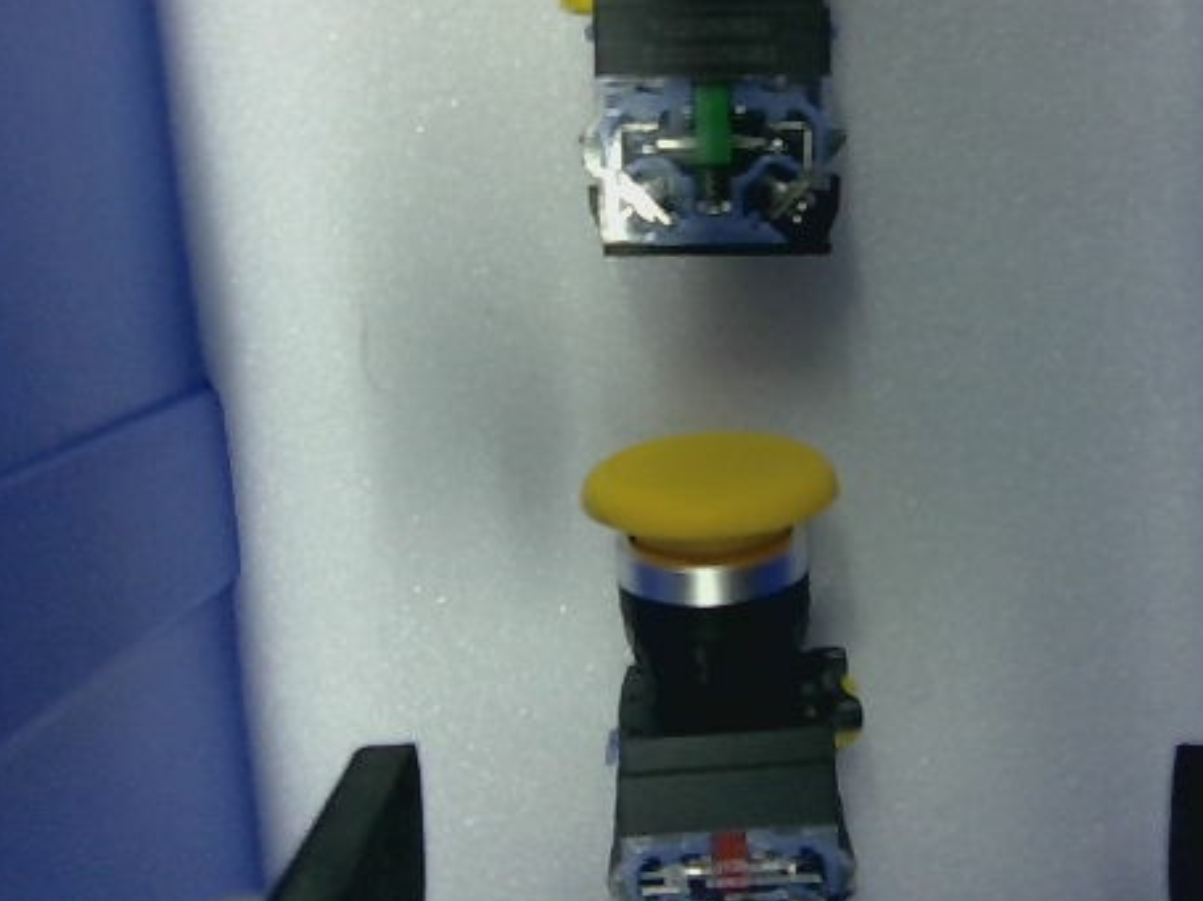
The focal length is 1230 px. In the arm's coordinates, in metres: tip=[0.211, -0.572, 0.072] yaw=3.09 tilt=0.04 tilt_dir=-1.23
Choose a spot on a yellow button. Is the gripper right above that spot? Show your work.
Yellow button: pixel (720, 495)
Where the gripper would land: (799, 701)
Gap right in the picture ≈ -0.012 m
Gap up in the picture ≈ 0.032 m
Picture right, in the arm's axes = (cos(yaw), sin(yaw)) = (cos(3.09), sin(3.09)) = (-0.999, 0.052)
Picture up, in the arm's axes = (-sin(yaw), cos(yaw)) = (-0.052, -0.999)
Move = gap right · picture right + gap up · picture up = -0.012 · (-0.999, 0.052) + 0.032 · (-0.052, -0.999) = (0.010, -0.033) m
Target = tip + move = (0.211, -0.572) + (0.010, -0.033) = (0.221, -0.605) m
Length of the move = √(0.010² + (-0.033)²) = 0.034 m
Lined up (within 0.02 m)? 0.034 ≥ 0.02, so no
